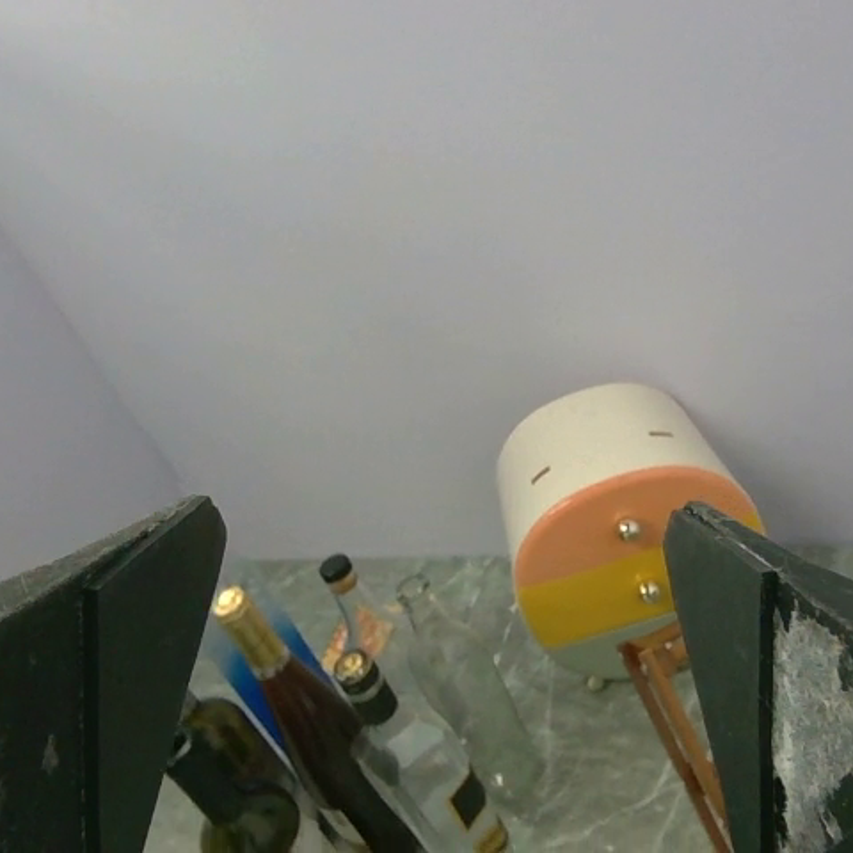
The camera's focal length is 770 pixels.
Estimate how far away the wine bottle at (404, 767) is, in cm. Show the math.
Actual span ≈ 6.6 cm
Edges: (379, 789), (448, 733)
Span in the image = √((448 − 379)² + (789 − 733)²) = 89 px
Depth = focal length × actual span ÷ span in the image = 770 × 6.6 ÷ 89 = 57.1 cm
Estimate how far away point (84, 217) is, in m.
0.91
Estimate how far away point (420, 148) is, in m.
0.73
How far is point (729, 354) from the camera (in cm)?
75.3
